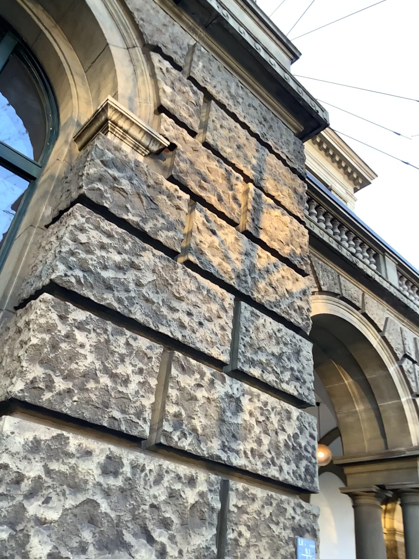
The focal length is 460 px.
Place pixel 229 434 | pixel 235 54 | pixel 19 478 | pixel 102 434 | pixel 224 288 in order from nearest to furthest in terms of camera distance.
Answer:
pixel 19 478
pixel 102 434
pixel 229 434
pixel 224 288
pixel 235 54

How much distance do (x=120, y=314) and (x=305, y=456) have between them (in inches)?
56.0

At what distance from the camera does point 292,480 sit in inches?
102

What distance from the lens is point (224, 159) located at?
3301 mm

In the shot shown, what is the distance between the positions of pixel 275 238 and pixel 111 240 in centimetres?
146

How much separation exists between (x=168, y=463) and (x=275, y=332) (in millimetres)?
1193

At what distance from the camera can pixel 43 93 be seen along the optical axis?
3217 millimetres

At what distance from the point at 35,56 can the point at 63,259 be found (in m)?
1.87

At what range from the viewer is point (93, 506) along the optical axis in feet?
5.66

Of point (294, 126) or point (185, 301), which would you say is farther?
point (294, 126)

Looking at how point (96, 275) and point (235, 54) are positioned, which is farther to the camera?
point (235, 54)

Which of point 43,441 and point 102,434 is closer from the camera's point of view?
point 43,441

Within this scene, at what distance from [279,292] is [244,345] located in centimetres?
60

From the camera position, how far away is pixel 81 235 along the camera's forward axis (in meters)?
2.17

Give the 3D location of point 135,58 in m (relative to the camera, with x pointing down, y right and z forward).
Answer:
(-1.41, -0.48, 3.05)

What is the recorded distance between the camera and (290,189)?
12.6 feet

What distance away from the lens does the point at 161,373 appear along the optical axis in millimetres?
2203

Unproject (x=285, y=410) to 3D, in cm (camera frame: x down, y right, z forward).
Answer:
(81, 46, 273)

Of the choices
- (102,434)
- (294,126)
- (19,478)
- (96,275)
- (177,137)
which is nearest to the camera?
(19,478)

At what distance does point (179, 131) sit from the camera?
120 inches

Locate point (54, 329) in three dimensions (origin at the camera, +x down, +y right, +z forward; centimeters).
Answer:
(23, -63, 190)

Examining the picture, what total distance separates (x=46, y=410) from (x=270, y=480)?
4.29 ft

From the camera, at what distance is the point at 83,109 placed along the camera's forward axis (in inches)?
118
